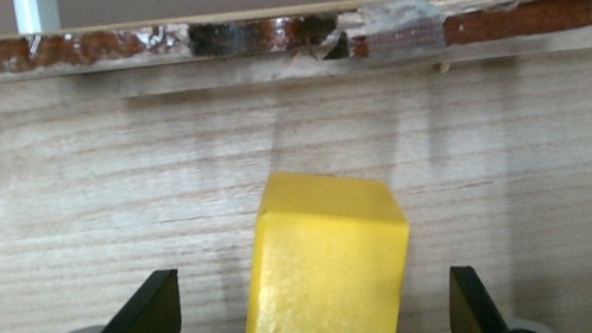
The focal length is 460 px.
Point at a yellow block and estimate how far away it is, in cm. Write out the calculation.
Location: (331, 234)
Opposite edges: (254, 262), (401, 276)
Apparent size = sqrt((401 - 254)**2 + (276 - 262)**2) = 148 px
Actual size ~ 4.7 cm
Distance from the camera = focal length * actual size / apparent size = 460 * 4.7 / 148 = 14.6 cm
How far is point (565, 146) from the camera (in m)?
0.195
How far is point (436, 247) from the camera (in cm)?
19.8
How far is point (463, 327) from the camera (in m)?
0.133
